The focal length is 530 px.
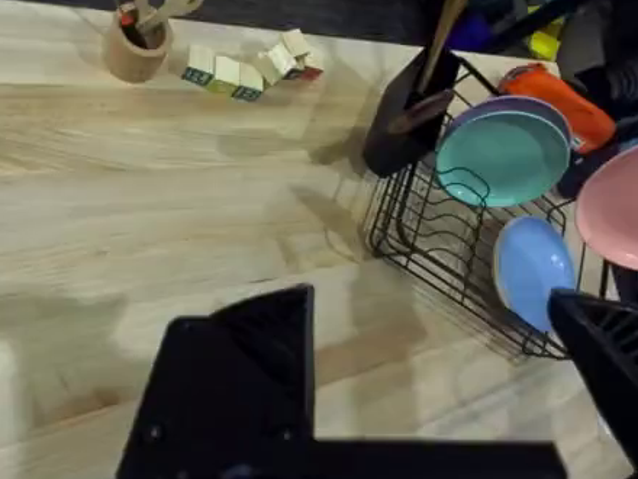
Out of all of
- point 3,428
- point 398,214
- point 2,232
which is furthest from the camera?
point 398,214

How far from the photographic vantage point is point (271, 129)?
657 mm

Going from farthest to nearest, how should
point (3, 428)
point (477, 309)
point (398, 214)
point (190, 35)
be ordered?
1. point (477, 309)
2. point (398, 214)
3. point (190, 35)
4. point (3, 428)

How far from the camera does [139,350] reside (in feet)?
1.700

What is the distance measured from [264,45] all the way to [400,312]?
1.273 ft

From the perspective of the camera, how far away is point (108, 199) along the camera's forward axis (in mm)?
532

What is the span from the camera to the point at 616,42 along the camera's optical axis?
2.258m

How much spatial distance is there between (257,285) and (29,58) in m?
0.324

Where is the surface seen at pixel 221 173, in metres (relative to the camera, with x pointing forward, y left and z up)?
(0.606, 0.112, 0.075)

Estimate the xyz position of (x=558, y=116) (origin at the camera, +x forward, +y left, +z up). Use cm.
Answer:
(70.2, -31.6, 16.1)

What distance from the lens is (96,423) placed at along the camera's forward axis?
484 mm

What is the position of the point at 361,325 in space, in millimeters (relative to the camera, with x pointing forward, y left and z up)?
(667, -54, -110)

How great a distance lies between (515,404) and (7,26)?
0.794m

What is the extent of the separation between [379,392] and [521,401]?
0.269 m

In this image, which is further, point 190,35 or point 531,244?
point 531,244

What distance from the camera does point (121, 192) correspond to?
0.541m

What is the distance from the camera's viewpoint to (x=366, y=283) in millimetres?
684

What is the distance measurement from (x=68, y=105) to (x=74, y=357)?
249 millimetres

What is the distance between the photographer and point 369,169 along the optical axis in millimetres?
729

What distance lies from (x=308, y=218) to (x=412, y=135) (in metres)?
0.163

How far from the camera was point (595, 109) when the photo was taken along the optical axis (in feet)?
2.947

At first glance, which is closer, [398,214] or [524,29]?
[398,214]

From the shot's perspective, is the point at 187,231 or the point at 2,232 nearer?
the point at 2,232
